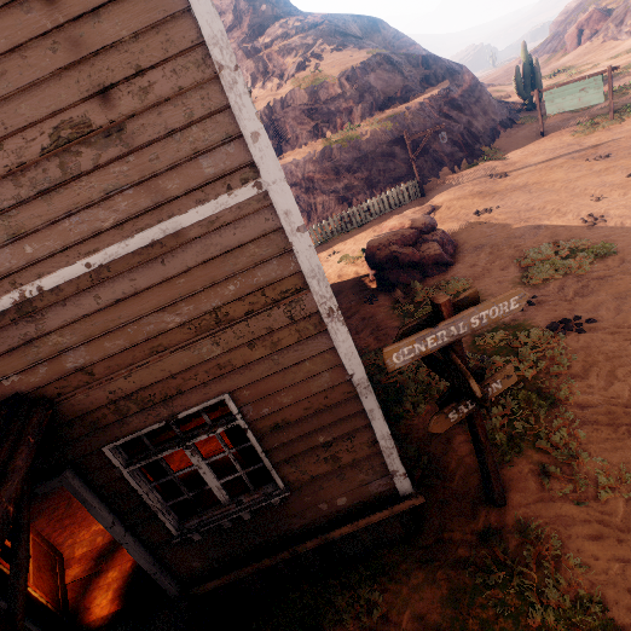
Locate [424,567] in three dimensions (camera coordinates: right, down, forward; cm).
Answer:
(136, 317, 497)

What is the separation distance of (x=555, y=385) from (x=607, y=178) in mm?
9873

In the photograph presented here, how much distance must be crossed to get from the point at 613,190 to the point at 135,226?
45.5 feet

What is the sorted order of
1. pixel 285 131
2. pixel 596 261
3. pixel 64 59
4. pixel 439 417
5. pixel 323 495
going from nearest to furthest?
pixel 64 59 < pixel 439 417 < pixel 323 495 < pixel 596 261 < pixel 285 131

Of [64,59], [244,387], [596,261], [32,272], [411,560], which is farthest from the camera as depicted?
[596,261]

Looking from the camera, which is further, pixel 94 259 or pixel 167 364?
pixel 167 364

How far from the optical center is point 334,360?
154 inches

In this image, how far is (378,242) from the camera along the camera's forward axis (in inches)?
477

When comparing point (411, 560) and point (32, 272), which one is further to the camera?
point (411, 560)

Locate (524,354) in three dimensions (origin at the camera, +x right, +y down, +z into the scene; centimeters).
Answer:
(387, 73, 741)

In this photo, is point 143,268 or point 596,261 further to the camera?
point 596,261

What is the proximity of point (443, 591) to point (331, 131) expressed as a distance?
23.3 metres

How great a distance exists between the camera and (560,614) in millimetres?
4158

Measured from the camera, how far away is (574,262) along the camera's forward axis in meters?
9.39

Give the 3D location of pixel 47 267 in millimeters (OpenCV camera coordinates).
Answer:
(-2231, -398, 3114)

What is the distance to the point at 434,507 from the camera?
5.58 metres

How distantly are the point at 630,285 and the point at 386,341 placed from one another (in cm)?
502

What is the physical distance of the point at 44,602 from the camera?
188 inches

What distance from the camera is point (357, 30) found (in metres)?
35.1

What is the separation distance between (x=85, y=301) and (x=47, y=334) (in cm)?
48

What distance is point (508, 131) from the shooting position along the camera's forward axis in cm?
2338

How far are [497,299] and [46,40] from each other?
14.3 ft

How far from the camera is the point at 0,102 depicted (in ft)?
8.64
